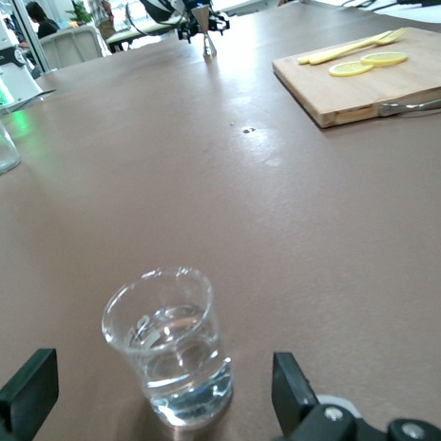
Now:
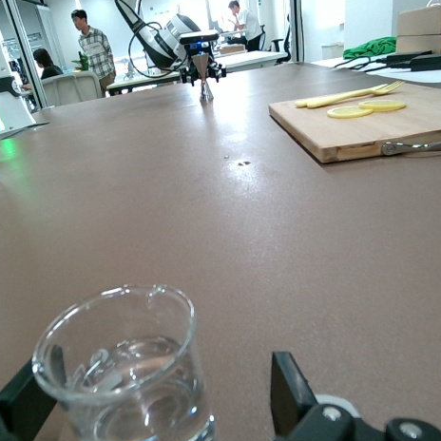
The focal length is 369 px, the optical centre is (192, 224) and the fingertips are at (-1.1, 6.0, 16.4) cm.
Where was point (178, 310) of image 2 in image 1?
[199, 285]
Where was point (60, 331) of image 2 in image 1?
[116, 306]
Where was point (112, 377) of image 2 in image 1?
[153, 334]
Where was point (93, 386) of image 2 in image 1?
[141, 341]
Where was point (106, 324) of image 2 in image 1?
[147, 298]
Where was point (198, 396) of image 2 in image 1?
[217, 345]
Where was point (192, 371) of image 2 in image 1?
[212, 327]
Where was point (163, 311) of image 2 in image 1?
[188, 285]
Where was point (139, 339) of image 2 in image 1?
[171, 306]
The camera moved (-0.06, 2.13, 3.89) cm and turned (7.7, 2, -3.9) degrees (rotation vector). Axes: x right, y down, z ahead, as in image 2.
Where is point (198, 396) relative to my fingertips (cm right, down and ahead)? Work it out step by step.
In image 1: (217, 345)
Lens distortion: small
With the camera's turn undone = (217, 345) rotated by (-7.7, -2, 3.9) degrees = (195, 404)
Disparity in y = 404 - 396 = 8 px, too small to triangulate
Depth by eye: about 14.4 cm
Right of the camera = (x - centre x) * depth / focal length = (198 - 192) * 14.4 / 369 = 0.2 cm
Down from the camera = (y - centre y) * depth / focal length = (396 - 224) * 14.4 / 369 = 6.7 cm
Offset = (right, down, depth) - fingertips = (0.2, 6.7, 14.4) - (-1.1, 6.0, 16.4) = (1.3, 0.7, -2.0) cm
Would closing now pinch that exact spot? yes
